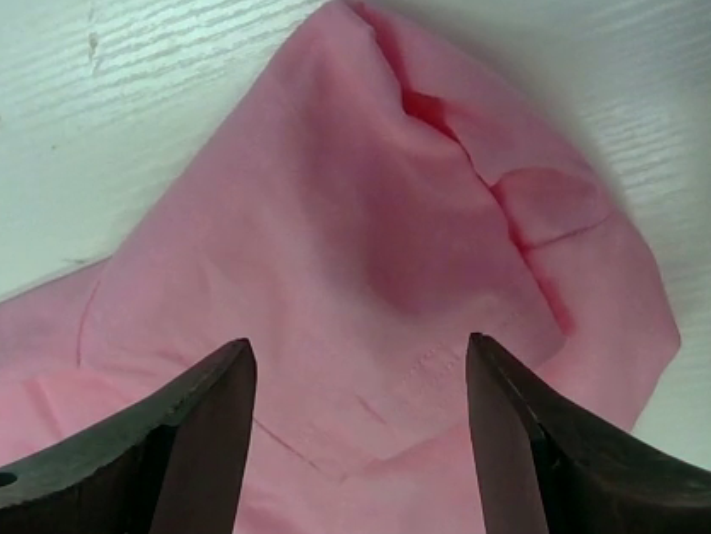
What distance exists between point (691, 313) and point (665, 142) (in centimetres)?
5.7

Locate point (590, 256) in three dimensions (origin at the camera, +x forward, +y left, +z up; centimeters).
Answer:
(17.9, -6.4, 0.3)

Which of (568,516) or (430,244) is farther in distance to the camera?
(430,244)

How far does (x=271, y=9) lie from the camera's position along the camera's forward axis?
178 millimetres

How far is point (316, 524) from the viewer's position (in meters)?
0.27

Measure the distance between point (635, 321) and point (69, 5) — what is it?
180mm

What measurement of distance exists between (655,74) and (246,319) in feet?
0.45

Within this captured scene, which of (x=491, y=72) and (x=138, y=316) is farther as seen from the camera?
(x=138, y=316)

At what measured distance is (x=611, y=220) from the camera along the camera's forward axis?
17.6 cm

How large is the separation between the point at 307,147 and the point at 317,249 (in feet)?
0.10

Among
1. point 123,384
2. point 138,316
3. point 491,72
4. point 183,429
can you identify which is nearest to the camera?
point 183,429

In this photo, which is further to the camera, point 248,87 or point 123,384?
point 123,384

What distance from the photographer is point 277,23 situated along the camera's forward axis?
180mm

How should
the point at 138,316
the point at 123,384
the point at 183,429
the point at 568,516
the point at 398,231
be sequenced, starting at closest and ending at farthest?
1. the point at 568,516
2. the point at 183,429
3. the point at 398,231
4. the point at 138,316
5. the point at 123,384

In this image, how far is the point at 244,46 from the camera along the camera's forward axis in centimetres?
18.5

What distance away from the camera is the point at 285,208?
0.612 ft

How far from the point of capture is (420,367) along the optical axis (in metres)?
0.21

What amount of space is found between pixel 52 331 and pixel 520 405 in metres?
0.19

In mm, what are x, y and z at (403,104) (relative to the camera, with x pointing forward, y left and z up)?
(172, -12, 42)

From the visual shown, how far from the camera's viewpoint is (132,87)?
0.643 feet

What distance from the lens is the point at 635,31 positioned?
0.17 metres

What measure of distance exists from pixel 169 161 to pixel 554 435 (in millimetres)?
154

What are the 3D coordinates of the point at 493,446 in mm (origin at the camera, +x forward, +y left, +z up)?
(112, -23, -30)
